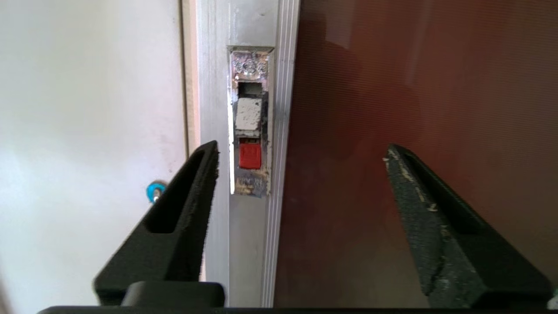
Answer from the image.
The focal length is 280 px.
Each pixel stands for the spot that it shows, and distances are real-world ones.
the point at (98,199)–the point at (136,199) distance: 84mm.
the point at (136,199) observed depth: 530mm.
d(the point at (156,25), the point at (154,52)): 38mm.
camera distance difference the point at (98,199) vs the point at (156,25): 137mm.
